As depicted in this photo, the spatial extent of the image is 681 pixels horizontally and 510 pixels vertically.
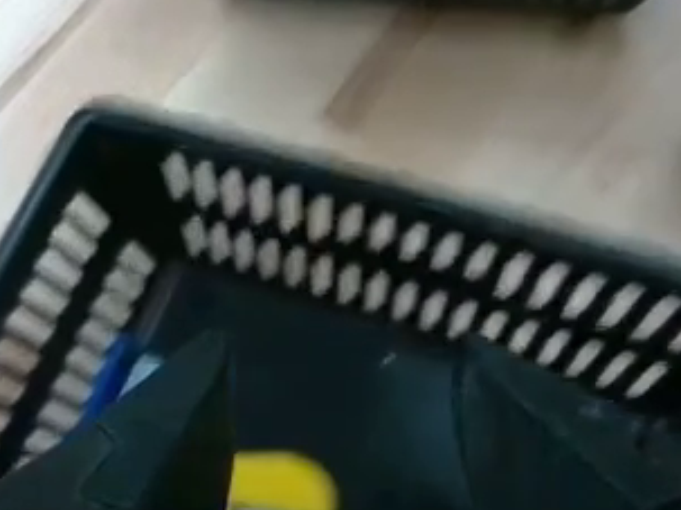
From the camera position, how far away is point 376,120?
21.4cm

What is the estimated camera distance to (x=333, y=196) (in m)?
0.150

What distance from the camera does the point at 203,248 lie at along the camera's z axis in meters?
0.184

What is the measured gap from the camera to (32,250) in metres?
0.149

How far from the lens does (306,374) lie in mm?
184

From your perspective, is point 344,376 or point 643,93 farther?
point 643,93

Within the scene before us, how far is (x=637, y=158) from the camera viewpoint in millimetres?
206

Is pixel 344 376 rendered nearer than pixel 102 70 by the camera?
Yes

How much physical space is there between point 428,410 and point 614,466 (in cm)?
11.3

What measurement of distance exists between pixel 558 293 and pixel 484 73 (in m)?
0.091

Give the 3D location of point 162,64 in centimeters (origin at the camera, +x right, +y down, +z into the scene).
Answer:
(-5.7, -6.1, 22.6)

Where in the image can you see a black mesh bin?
(452,286)

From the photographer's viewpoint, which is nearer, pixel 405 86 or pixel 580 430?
pixel 580 430

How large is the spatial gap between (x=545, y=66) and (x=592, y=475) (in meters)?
0.171

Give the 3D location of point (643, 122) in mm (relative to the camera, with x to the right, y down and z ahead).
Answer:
(84, -37, 210)

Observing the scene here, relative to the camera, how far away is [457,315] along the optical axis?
0.566 feet

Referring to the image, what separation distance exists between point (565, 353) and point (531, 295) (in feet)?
0.068

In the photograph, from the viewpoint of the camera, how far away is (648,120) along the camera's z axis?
0.210m
